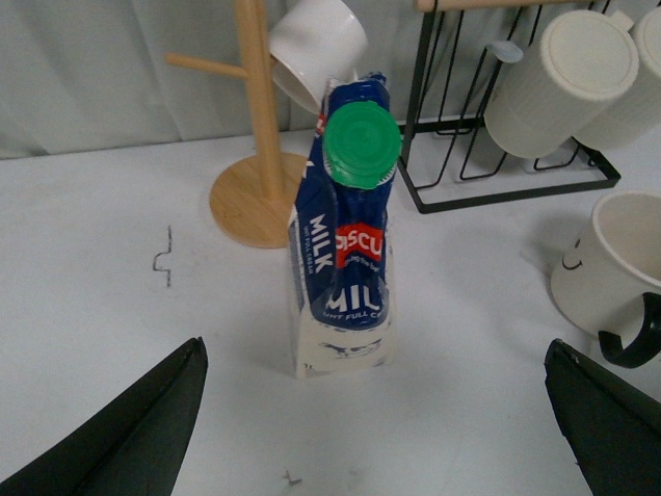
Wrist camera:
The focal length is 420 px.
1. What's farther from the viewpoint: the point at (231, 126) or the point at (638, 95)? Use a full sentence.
When the point at (231, 126) and the point at (638, 95) are compared by camera distance, the farther is the point at (231, 126).
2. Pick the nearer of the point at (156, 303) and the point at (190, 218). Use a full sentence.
In the comparison between the point at (156, 303) and the point at (190, 218), the closer to the camera is the point at (156, 303).
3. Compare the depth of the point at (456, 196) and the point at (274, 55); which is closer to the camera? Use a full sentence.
Of the point at (456, 196) and the point at (274, 55), the lower depth value goes to the point at (274, 55).
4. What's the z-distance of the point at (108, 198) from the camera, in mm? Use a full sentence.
From the viewpoint of this photo, the point at (108, 198) is 422 millimetres away.
